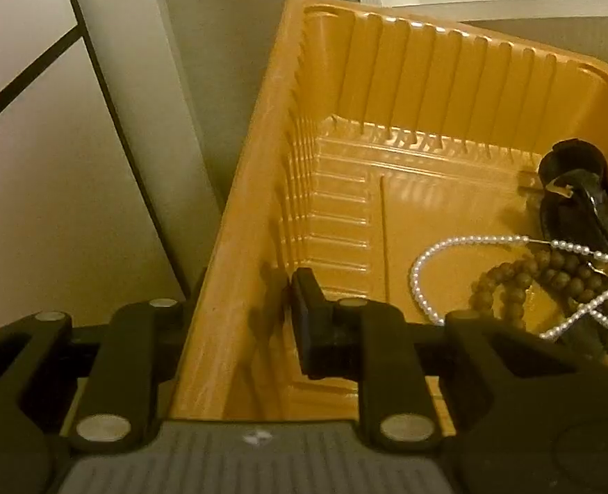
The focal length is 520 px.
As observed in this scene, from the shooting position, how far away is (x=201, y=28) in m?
0.402

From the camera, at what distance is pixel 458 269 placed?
235mm

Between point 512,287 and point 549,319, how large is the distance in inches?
0.92

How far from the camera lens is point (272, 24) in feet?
1.316

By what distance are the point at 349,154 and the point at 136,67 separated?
218mm

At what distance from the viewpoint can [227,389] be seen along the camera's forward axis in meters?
0.098

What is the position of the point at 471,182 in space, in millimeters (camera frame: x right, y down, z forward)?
(96, -34, 283)

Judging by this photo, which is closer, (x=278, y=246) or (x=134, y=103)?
(x=278, y=246)

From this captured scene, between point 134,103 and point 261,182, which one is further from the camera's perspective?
point 134,103

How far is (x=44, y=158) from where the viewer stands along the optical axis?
332mm

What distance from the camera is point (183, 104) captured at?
417 millimetres

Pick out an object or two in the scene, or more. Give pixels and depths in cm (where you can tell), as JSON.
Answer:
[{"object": "brown bead strand", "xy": [520, 290]}, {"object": "orange tray", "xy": [416, 102], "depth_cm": 30.3}, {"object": "thin pearl string", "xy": [417, 269]}, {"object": "black clip", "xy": [581, 200], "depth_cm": 22.9}]

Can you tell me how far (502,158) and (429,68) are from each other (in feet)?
0.238

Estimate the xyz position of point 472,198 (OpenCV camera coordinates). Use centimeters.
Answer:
(9.2, -2.4, 27.3)

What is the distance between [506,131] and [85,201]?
1.037 ft

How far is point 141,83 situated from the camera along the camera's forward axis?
402mm

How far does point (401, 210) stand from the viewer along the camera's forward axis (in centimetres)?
25.9
